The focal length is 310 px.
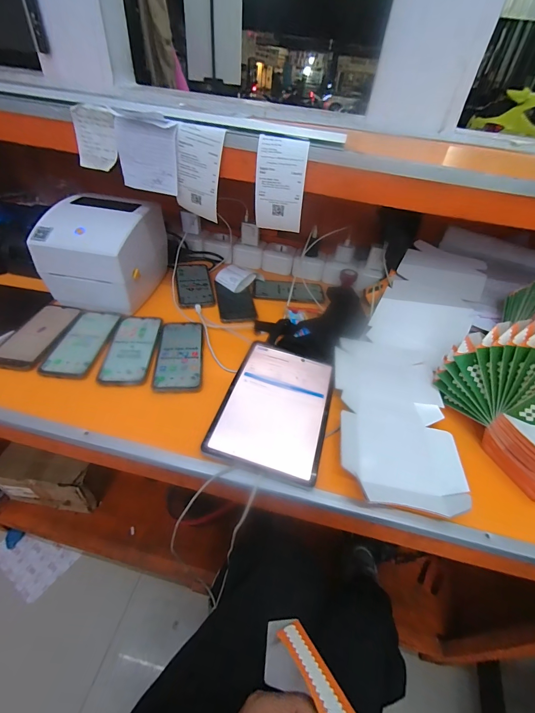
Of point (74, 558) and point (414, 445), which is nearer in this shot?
point (414, 445)

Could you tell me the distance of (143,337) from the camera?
60.2 cm

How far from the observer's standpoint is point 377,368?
1.873 feet

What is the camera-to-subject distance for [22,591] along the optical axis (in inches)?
36.81

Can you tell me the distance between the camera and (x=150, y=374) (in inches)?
21.16

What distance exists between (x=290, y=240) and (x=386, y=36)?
1.396 ft

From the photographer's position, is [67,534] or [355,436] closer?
[355,436]

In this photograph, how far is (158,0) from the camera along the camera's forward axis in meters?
1.685

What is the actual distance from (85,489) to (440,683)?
1.156 meters

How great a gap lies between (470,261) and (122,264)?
0.747 metres

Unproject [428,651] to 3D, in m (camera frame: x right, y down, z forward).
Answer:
(0.440, 0.808, 0.853)

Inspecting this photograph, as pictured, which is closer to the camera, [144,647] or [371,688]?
[371,688]

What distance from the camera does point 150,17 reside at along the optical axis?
5.665 feet

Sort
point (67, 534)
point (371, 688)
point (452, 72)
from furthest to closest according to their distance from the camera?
point (67, 534), point (452, 72), point (371, 688)

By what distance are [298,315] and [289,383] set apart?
190mm

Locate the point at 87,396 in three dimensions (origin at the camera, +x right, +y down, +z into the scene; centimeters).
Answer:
(-27.8, 6.1, 48.3)

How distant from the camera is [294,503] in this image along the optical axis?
418 mm

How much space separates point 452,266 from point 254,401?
0.560 m

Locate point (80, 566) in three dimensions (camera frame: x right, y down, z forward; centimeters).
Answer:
(-60.4, 67.7, 100.9)

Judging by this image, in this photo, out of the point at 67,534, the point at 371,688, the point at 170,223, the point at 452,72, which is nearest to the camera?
the point at 371,688

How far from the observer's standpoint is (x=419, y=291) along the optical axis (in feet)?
2.206

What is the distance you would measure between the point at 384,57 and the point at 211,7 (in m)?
2.153

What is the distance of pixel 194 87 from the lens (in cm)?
218.4
